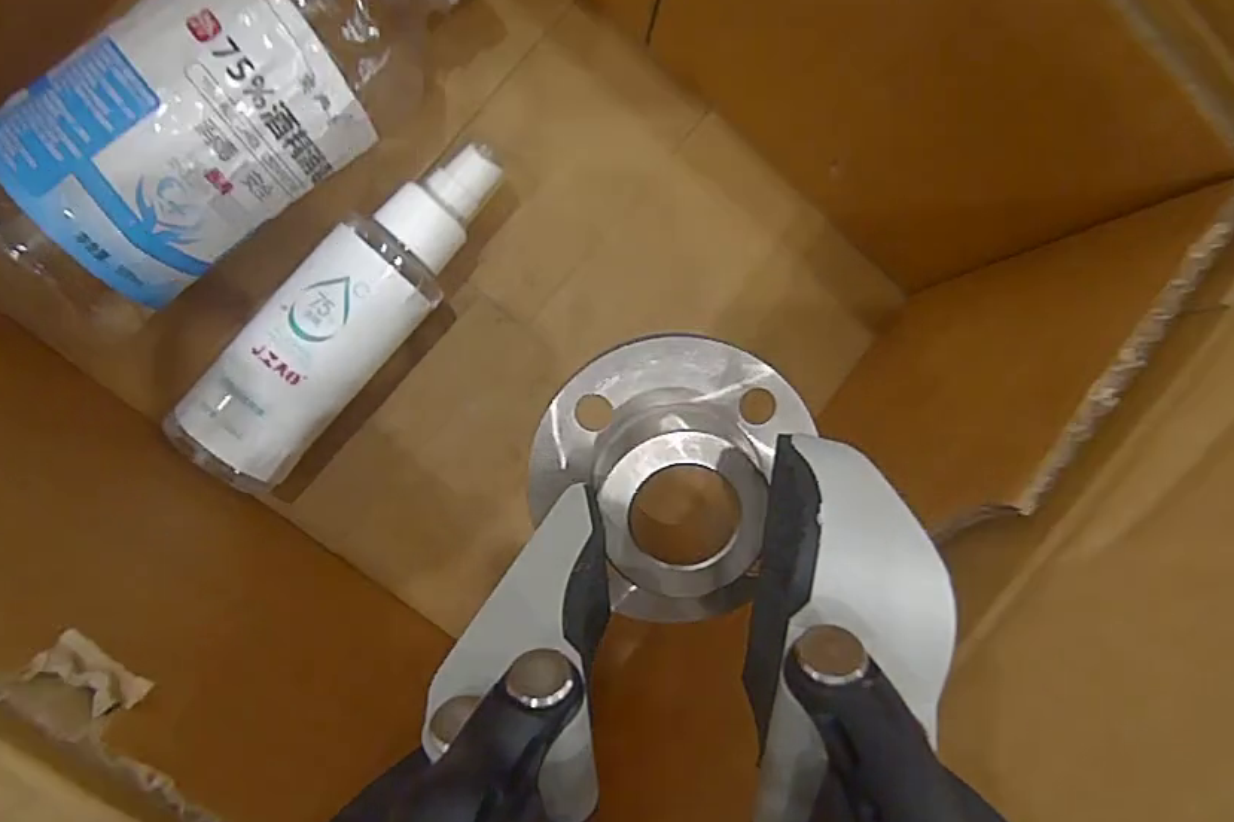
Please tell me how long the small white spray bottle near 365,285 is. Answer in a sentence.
The real-world length of the small white spray bottle near 365,285 comes to approximately 14.1 cm.

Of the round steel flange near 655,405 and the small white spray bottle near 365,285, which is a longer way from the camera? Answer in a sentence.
Of the round steel flange near 655,405 and the small white spray bottle near 365,285, the more distant from the viewpoint is the small white spray bottle.

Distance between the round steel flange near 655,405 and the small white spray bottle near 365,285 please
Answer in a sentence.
Taking depth into account, the round steel flange near 655,405 and the small white spray bottle near 365,285 are 15.6 cm apart.

